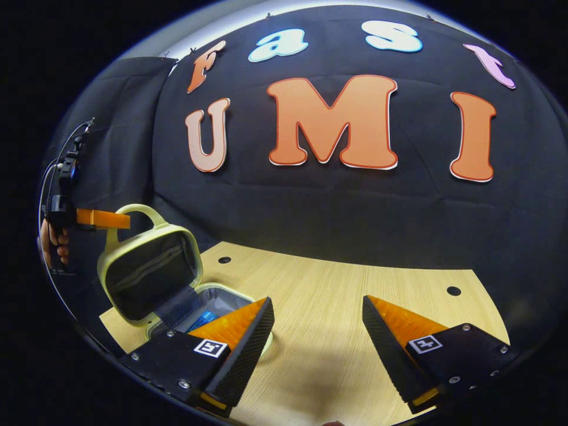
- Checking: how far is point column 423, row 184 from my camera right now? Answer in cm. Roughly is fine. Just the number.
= 38
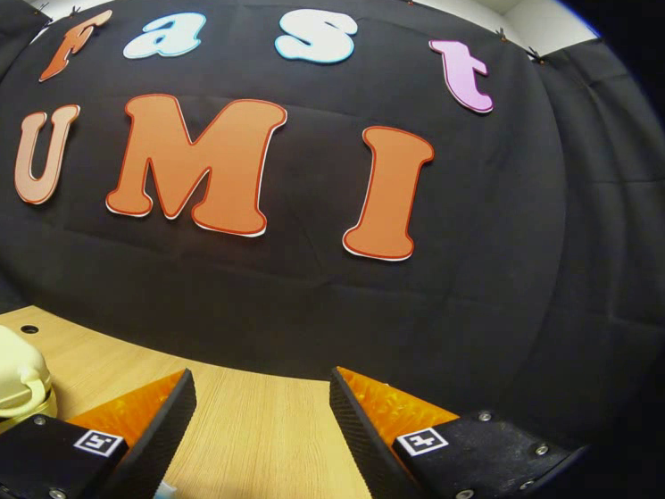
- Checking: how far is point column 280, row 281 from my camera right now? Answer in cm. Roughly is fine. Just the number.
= 55
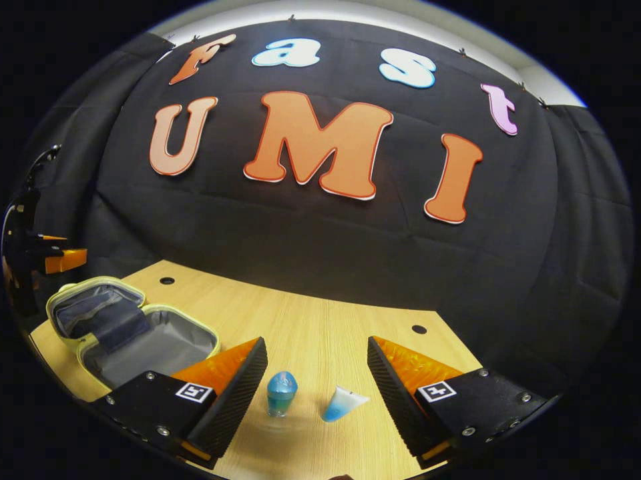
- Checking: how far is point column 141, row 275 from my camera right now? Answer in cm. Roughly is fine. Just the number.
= 50
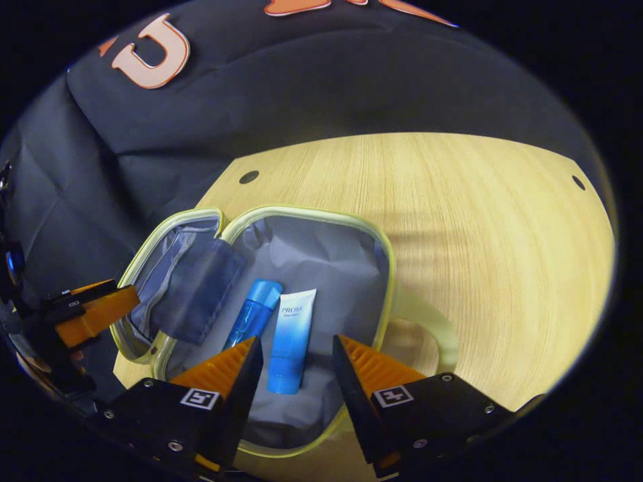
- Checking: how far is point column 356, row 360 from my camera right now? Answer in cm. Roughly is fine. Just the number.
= 10
